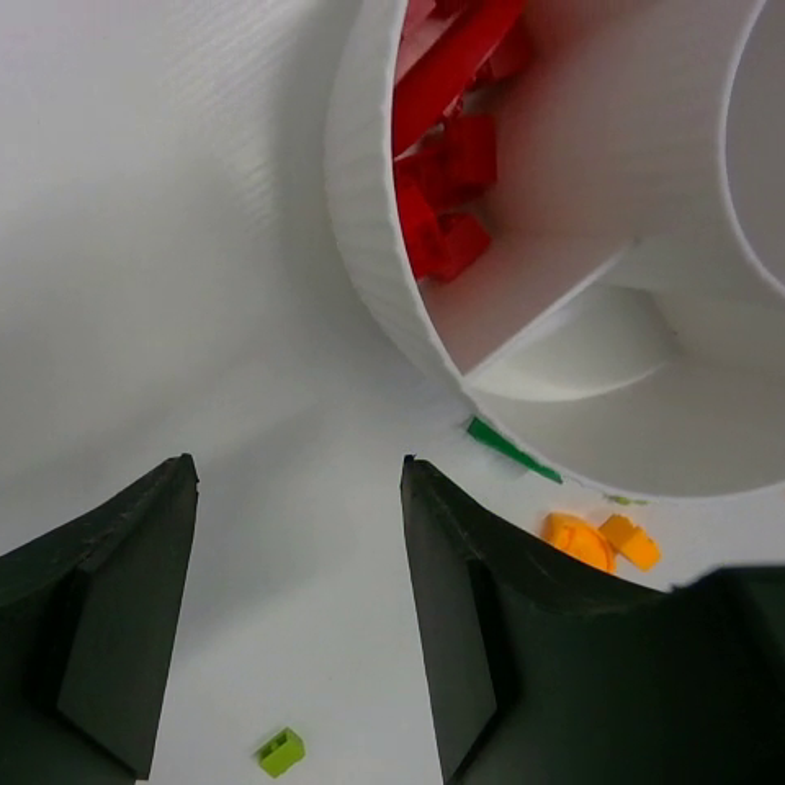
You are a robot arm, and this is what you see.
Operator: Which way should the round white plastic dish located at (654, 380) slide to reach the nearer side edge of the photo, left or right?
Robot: right
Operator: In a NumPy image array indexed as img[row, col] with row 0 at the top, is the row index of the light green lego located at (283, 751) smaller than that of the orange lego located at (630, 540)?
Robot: no
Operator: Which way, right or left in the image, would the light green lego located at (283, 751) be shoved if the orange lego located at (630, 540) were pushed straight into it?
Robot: left
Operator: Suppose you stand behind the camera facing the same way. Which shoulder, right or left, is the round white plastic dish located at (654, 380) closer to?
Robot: right
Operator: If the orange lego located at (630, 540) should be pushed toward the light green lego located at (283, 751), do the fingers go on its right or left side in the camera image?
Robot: right
